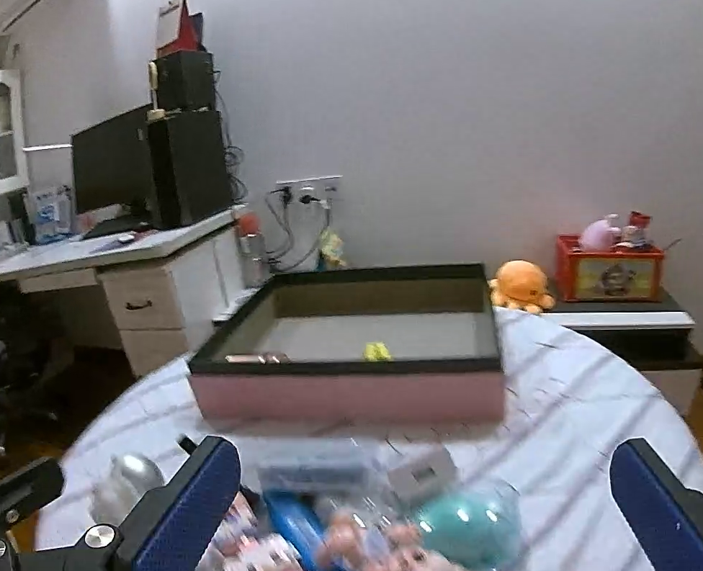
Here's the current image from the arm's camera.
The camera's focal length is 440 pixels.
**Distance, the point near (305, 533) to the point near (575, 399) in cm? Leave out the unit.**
24.1

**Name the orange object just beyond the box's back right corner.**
An orange octopus plush toy

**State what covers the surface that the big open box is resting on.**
A white cloth with grey stripes

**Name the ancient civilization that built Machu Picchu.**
Machu Picchu was built by the Inca civilization.

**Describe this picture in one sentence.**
A large open box with pink sides sits on a cloth-covered table with a jumble of small toys and other items in front of it, in a room with a computer desk on the left and a low cabinet on the right.

